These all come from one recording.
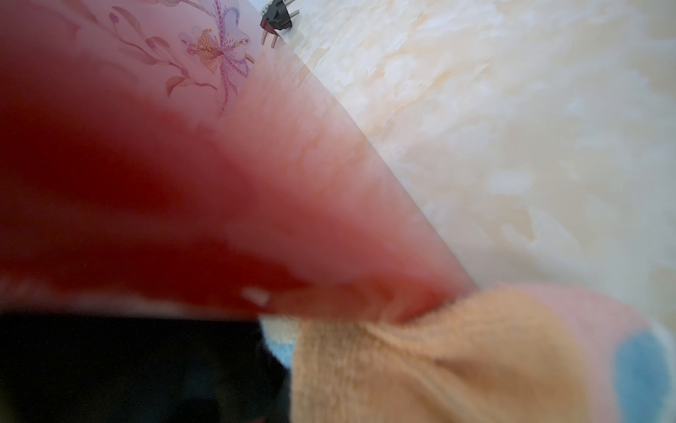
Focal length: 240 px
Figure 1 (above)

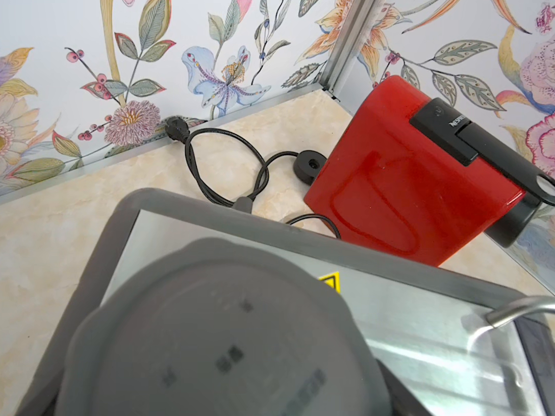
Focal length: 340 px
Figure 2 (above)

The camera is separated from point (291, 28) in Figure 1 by 351 millimetres.
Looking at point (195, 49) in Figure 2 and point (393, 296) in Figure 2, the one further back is point (195, 49) in Figure 2.
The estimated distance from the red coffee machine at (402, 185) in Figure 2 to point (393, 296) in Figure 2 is 299 millimetres.
